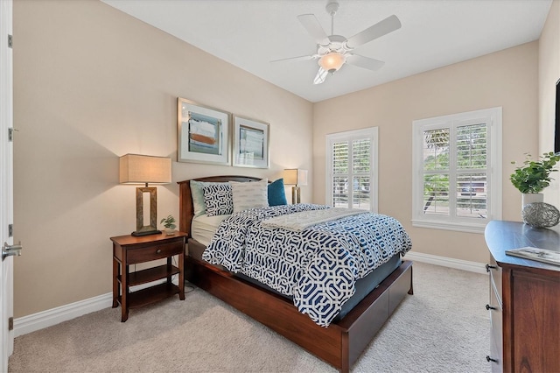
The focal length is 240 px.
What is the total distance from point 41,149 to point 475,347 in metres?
3.74

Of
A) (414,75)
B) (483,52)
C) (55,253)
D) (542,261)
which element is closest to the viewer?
(542,261)

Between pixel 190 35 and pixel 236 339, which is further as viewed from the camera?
pixel 190 35

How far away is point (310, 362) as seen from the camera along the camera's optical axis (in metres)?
1.62

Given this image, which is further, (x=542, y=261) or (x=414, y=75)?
(x=414, y=75)

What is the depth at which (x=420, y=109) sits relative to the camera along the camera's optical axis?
3748 millimetres

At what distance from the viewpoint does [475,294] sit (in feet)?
8.48

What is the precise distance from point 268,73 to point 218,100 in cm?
102

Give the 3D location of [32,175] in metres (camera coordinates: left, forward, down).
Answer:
(2.02, 1.97, -0.09)

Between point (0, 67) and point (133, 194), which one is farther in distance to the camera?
point (133, 194)

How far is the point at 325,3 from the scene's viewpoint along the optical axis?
91.3 inches

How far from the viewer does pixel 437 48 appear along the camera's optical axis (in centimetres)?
307

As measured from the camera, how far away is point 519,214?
9.98 ft

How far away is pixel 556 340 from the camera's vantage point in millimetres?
828

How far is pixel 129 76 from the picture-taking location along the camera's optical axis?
2525 millimetres

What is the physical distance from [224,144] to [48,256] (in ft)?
7.12

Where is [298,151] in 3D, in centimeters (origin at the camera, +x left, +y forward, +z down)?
(-37, 479, -70)

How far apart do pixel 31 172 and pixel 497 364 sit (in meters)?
3.32

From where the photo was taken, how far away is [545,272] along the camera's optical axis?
2.69ft

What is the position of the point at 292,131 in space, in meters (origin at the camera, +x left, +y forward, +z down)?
(-0.24, 4.65, -1.05)

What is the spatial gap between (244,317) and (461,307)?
2.07m

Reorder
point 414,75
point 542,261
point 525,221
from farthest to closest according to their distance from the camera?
point 414,75
point 525,221
point 542,261

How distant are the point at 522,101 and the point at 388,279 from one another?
2906 mm
